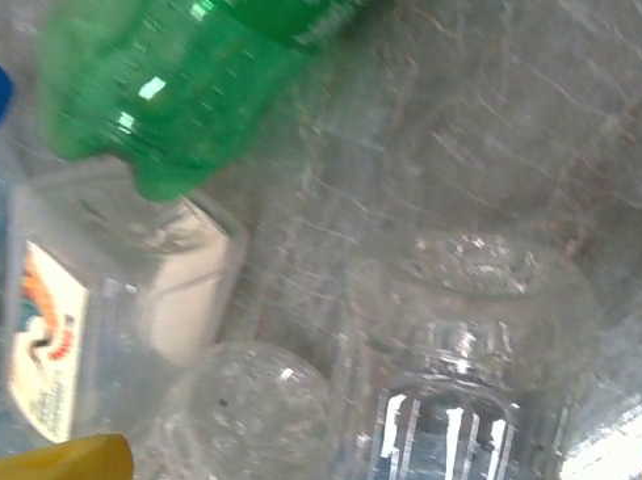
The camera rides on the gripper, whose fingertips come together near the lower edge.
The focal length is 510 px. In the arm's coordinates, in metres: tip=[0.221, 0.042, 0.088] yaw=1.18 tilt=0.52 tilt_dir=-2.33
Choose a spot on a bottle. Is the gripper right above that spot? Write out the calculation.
Bottle: at (166, 57)
Spot straight below the gripper: (504, 325)
Gap right in the image: about -0.069 m
Gap up in the image: about 0.075 m
Image right, in the arm's axes = (cos(yaw), sin(yaw)) = (cos(1.18), sin(1.18)) = (0.381, 0.925)
Image up, in the arm's axes = (-sin(yaw), cos(yaw)) = (-0.925, 0.381)
Move = gap right * image right + gap up * image up = -0.069 * (0.381, 0.925) + 0.075 * (-0.925, 0.381) = (-0.096, -0.035) m
Target = tip + move = (0.221, 0.042) + (-0.096, -0.035) = (0.125, 0.007) m
Distance to move = sqrt((-0.096)^2 + (-0.035)^2) = 0.102 m
Lined up (within 0.02 m)? 0.102 >= 0.02, so no
